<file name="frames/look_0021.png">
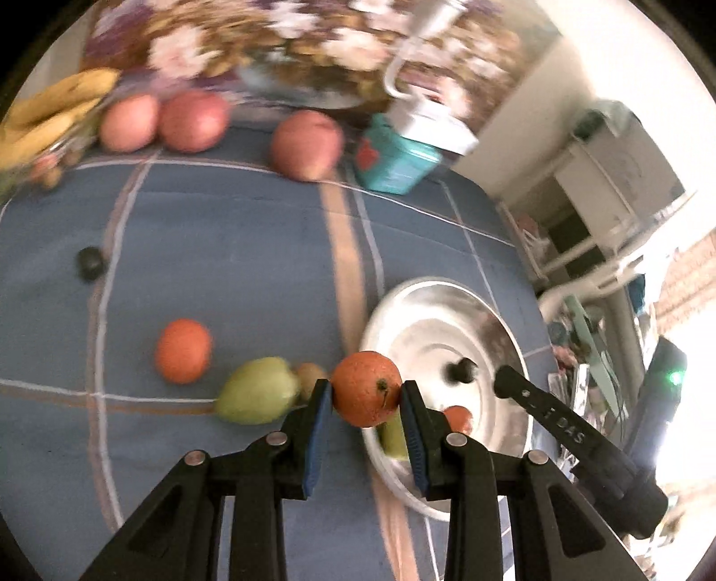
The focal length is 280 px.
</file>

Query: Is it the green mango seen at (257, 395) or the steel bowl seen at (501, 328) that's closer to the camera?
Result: The green mango.
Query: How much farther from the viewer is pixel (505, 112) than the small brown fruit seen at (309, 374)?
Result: Roughly 185 mm.
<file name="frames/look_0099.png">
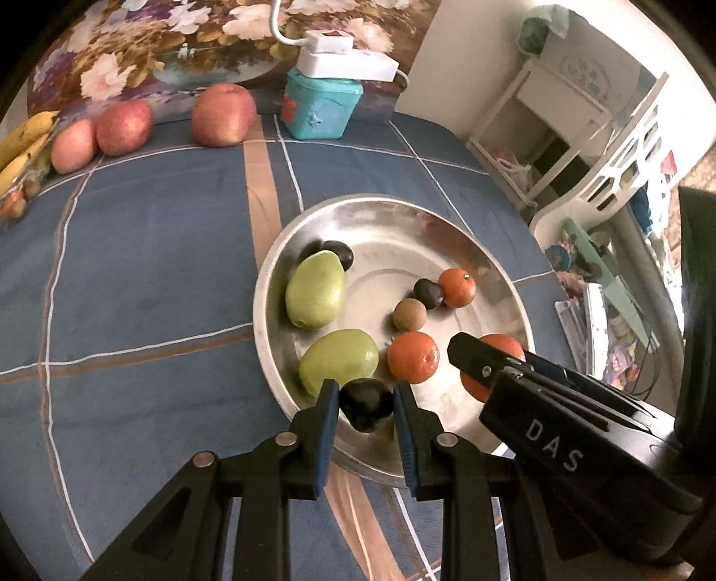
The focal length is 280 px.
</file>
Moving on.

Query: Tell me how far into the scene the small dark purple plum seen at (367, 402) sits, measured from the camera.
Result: Roughly 111 mm.
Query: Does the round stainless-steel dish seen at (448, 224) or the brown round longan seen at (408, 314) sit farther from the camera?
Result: The round stainless-steel dish.
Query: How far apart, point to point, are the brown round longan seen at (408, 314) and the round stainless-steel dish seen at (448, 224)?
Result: Roughly 111 mm.
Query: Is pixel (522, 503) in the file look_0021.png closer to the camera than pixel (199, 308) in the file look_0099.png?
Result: Yes.
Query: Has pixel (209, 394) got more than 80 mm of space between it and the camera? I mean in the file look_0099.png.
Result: Yes.
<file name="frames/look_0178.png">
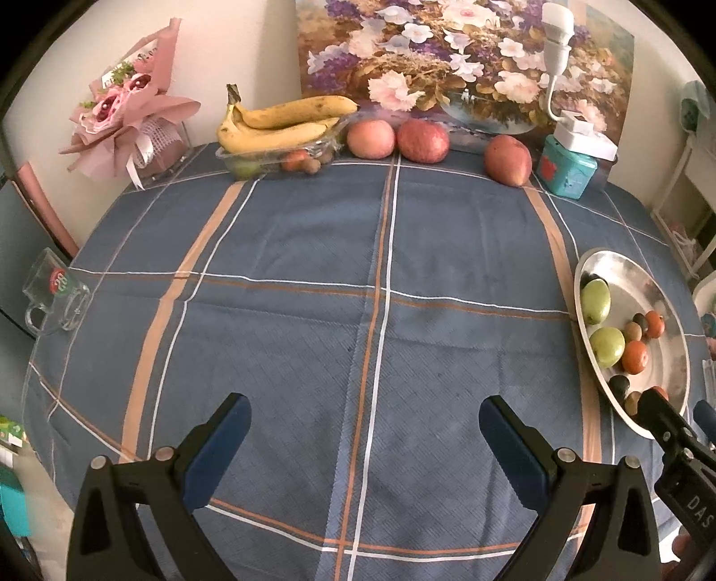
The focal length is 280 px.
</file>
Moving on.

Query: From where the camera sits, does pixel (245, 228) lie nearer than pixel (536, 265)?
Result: No.
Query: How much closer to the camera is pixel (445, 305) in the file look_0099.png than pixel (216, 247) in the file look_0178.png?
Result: 42 mm.
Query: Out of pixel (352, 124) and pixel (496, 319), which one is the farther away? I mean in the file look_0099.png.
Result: Pixel (352, 124).
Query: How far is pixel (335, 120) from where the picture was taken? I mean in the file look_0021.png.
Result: Roughly 293 mm.
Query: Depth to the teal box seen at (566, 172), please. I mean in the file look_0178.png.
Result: Roughly 291 mm.
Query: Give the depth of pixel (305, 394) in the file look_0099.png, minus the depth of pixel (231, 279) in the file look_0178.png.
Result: -106 mm.
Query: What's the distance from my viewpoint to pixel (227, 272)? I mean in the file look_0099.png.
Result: Roughly 180 mm.
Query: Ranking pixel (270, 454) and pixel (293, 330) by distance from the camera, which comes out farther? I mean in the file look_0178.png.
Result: Pixel (293, 330).
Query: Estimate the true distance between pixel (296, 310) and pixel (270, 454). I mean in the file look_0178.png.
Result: Roughly 125 mm.
